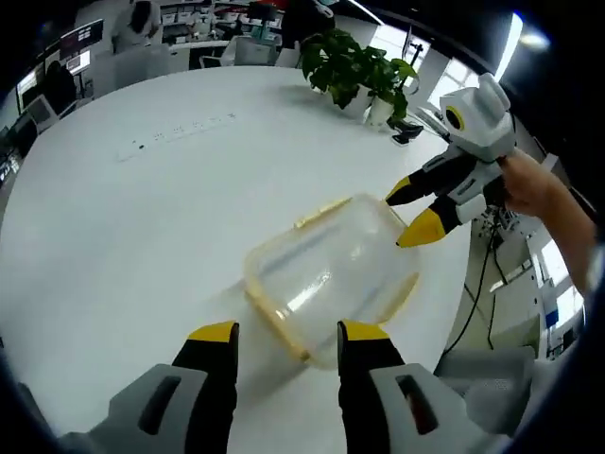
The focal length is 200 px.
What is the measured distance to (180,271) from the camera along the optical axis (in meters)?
0.18

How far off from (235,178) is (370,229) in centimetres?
20.3

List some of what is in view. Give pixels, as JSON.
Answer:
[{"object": "white round table", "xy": [123, 218]}, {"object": "grey chair", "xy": [492, 377]}, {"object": "clear plastic food container", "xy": [331, 272]}]

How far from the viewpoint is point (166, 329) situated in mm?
141

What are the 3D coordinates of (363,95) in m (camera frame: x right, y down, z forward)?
(0.190, -0.391, 0.467)

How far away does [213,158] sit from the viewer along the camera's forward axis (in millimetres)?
275

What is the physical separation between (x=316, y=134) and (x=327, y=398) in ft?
1.45

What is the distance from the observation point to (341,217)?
0.897 feet

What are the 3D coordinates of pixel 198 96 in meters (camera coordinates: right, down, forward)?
(-0.264, -0.347, 0.393)

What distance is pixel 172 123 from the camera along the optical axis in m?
0.31

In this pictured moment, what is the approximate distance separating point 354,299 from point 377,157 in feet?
1.10

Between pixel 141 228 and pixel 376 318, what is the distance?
0.30 meters

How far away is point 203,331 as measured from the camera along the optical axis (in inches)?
3.49

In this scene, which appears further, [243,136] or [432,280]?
[243,136]

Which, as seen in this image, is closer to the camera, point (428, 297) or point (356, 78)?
point (428, 297)

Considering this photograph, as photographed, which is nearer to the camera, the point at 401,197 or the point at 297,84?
the point at 401,197

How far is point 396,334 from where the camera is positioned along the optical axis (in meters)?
0.20

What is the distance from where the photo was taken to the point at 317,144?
0.37 m
